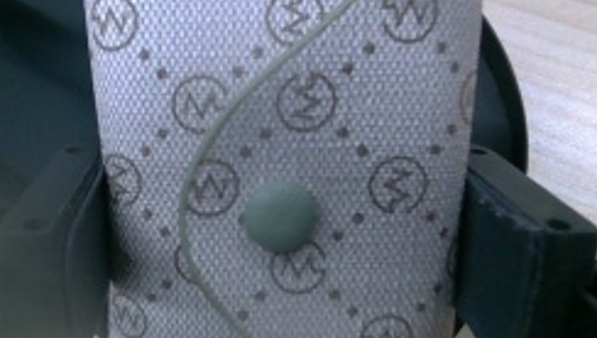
In this image, the spot at (x=507, y=25) is behind the spot at (x=194, y=177) by roughly 0.093 metres.
The distance of the spot at (x=397, y=37) from the spot at (x=165, y=292) is about 0.050 metres.
Seen from the camera, the spot at (x=461, y=197) lies at a depth of 0.086 metres.
In the real scene, the spot at (x=311, y=86) and the spot at (x=507, y=25) are separated by 0.117 metres, point to point.
A straight line from the spot at (x=434, y=33) to the spot at (x=461, y=197) would be 0.026 metres long.
Judging by eye, the spot at (x=165, y=292) is 0.081 metres from the camera.
From where the picture was taken, the spot at (x=311, y=86) is about 0.074 metres away.
From the lens, the spot at (x=434, y=33) is about 0.074 metres away.
